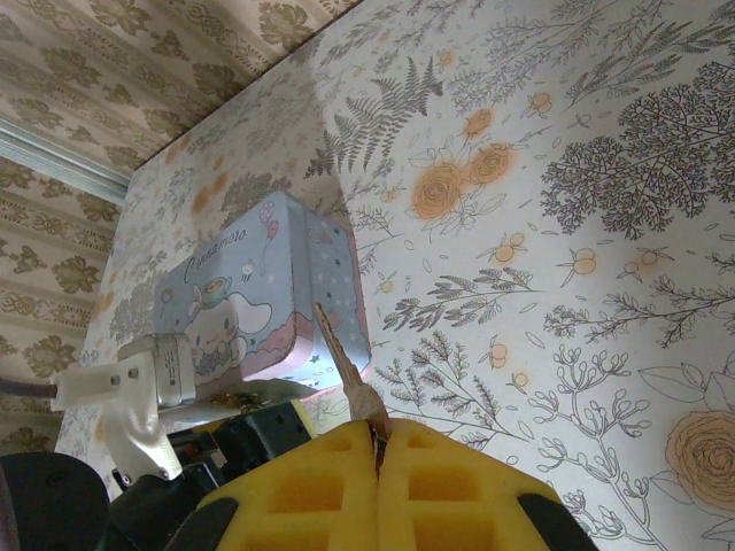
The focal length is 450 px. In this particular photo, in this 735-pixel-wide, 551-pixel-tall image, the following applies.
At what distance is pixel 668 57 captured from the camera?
0.808 feet

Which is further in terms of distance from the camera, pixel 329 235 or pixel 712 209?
pixel 329 235

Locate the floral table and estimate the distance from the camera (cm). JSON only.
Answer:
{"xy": [597, 230], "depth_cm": 24.1}

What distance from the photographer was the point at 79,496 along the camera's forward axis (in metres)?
0.159

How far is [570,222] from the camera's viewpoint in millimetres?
253

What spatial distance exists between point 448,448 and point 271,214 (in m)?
0.259

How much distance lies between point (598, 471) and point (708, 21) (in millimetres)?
242

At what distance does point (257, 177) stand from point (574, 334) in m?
0.380

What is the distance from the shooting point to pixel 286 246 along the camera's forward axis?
11.37 inches

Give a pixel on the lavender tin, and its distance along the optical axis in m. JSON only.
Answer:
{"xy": [258, 303], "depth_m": 0.288}

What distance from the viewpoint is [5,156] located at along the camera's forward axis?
72.0cm

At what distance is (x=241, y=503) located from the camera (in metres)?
0.063

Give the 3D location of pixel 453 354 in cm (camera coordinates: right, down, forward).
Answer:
(5.0, 4.8, 27.4)

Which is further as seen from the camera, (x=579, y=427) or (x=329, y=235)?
(x=329, y=235)

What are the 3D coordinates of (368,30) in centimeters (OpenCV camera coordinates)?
(-0.3, -24.8, 45.2)

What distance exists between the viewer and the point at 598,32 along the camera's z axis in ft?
0.917

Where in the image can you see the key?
(347, 372)

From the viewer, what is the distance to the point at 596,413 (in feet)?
0.702

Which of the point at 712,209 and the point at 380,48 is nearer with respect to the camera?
the point at 712,209

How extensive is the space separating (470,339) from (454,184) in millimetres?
112
